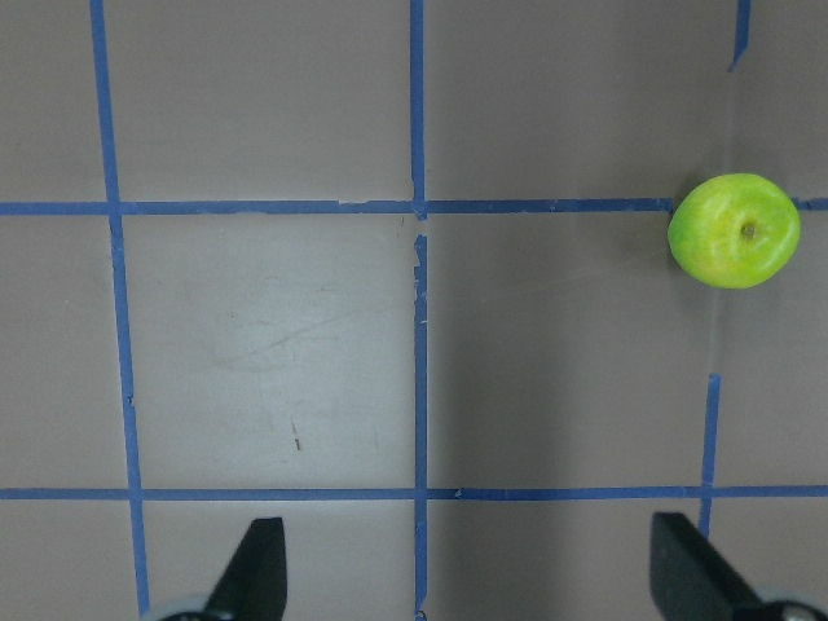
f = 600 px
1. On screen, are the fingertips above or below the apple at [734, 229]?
below
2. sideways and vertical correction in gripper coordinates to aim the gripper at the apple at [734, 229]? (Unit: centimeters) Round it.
right 20 cm, then up 9 cm
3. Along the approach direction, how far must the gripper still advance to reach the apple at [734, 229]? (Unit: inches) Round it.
10 in
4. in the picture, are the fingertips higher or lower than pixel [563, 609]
higher
